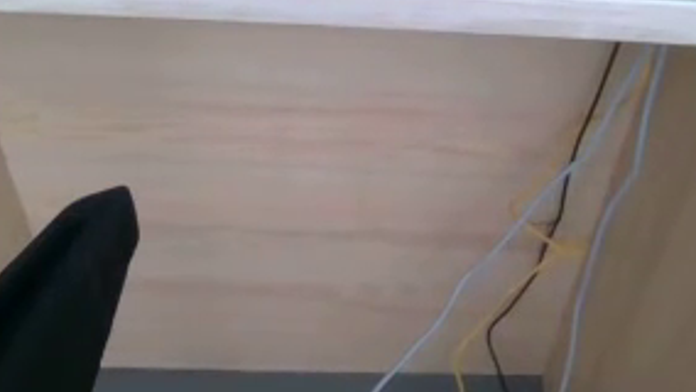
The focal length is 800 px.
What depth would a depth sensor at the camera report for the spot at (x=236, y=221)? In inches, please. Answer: approx. 43.1in
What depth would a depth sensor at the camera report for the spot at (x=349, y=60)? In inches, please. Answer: approx. 36.3in
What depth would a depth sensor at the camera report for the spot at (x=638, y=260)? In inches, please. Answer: approx. 36.2in
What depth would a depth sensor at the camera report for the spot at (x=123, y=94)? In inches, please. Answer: approx. 37.9in
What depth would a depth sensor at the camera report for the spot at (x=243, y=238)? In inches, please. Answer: approx. 44.0in
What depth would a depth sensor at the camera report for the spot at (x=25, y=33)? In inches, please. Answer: approx. 36.1in
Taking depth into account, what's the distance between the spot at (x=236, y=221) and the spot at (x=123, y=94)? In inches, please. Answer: approx. 8.9in
